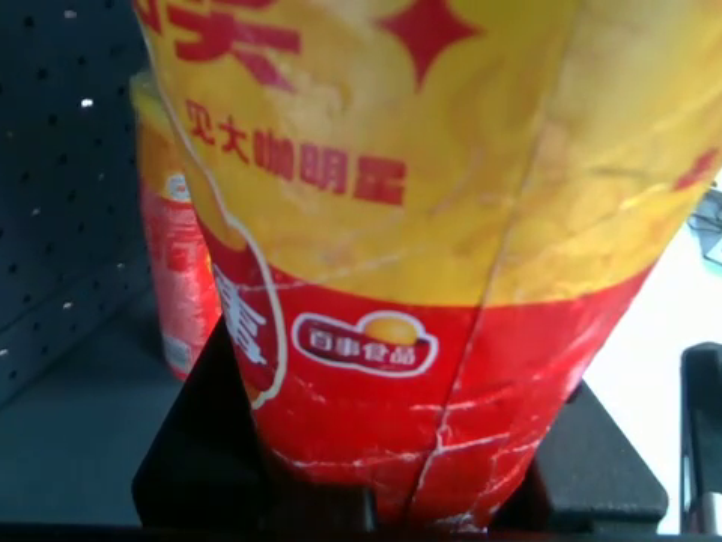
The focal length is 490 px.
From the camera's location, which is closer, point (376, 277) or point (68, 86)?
point (376, 277)

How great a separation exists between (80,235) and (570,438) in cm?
32.1

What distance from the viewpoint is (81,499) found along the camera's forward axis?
0.889 ft

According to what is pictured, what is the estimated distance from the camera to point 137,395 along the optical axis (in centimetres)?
32.8

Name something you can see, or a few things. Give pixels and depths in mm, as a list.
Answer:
- held can (452,226): 42 mm

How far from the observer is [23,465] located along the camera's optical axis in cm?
27.7

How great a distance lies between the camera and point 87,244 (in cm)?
32.0

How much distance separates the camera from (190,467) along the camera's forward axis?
0.230 ft

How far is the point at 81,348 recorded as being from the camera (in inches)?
13.54

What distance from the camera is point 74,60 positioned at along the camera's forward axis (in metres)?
0.264

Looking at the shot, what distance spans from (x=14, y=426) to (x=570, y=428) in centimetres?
33.4

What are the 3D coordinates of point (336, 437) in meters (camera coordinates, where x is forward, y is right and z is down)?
(0.061, -0.003, 0.020)

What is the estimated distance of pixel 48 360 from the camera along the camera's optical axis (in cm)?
32.4

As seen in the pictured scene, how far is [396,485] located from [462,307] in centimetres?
3.1

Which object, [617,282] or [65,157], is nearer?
[617,282]

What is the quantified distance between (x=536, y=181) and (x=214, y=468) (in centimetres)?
5.8

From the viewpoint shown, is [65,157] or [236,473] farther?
[65,157]

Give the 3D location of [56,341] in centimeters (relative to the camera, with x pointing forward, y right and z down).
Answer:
(32.4, -20.6, 4.7)
